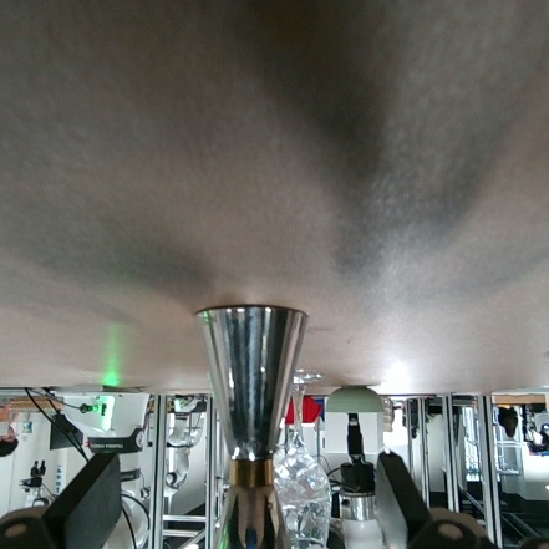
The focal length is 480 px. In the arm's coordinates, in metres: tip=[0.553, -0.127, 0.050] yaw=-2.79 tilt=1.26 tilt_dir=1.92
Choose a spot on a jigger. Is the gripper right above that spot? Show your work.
Jigger: at (253, 341)
Spot straight below the gripper: (246, 317)
Offset right in the image ~ 0.004 m
Offset up in the image ~ 0.017 m (measured in the arm's xy plane; from this camera angle, the point appears below the landing spot)
Image right, in the arm's axes = (cos(yaw), sin(yaw)) = (cos(-2.79), sin(-2.79)) = (-0.939, -0.344)
Image up, in the arm's axes = (-sin(yaw), cos(yaw)) = (0.344, -0.939)
Move = offset right * image right + offset up * image up = 0.004 * (-0.939, -0.344) + 0.017 * (0.344, -0.939) = (0.002, -0.017) m
Goal = tip + move = (0.553, -0.127) + (0.002, -0.017) = (0.555, -0.144) m
Length of the move = sqrt(0.002**2 + (-0.017)**2) = 0.017 m
Lined up (within 0.02 m)? 0.017 < 0.02, so yes
